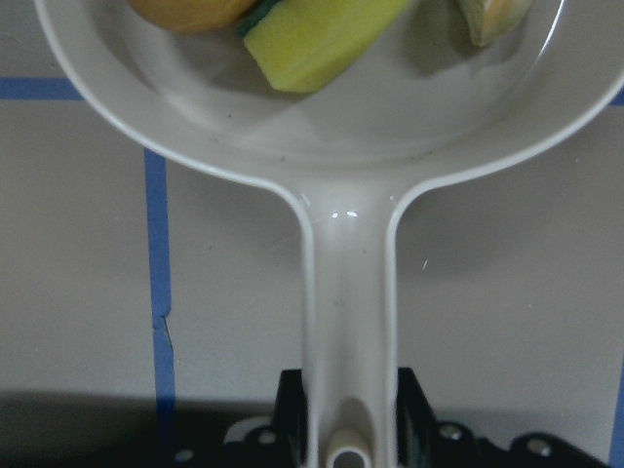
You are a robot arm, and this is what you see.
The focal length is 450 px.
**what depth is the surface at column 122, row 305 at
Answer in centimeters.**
22.7 centimeters

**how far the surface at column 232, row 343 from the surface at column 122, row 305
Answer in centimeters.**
5.8 centimeters

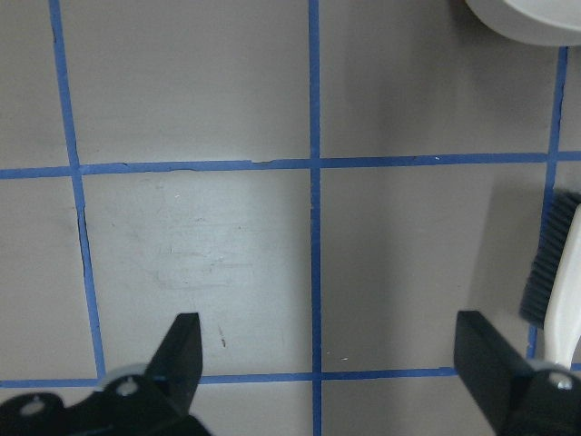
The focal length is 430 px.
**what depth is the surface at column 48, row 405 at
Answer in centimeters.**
9.3 centimeters

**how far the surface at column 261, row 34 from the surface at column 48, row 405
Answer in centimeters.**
37.4 centimeters

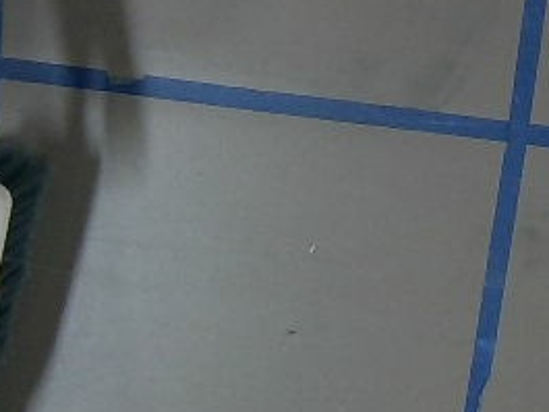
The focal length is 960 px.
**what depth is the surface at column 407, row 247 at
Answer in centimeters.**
45.0 centimeters

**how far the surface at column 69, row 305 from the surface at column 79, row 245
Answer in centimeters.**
3.0 centimeters

